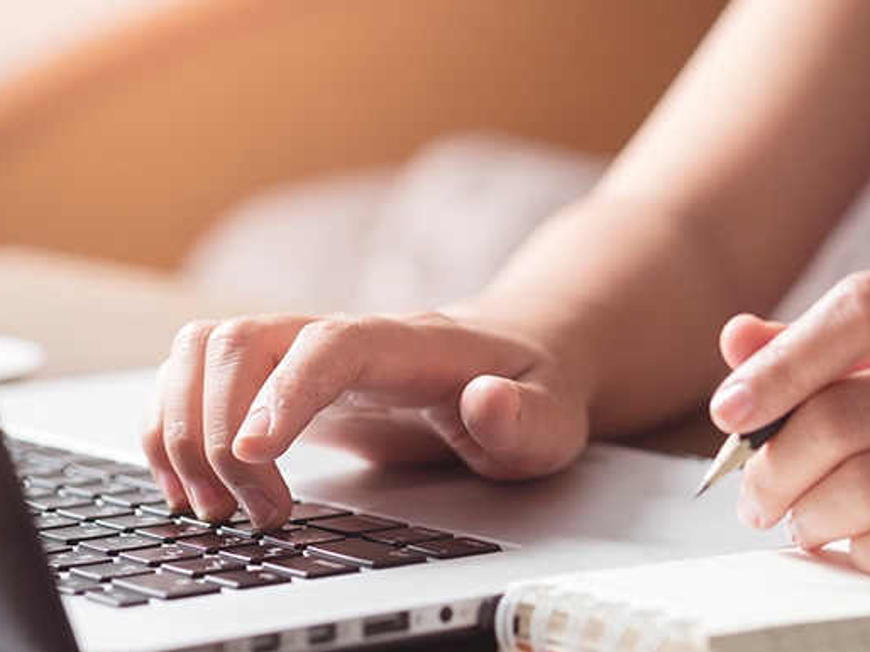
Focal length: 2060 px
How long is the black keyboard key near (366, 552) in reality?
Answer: 2.8 cm
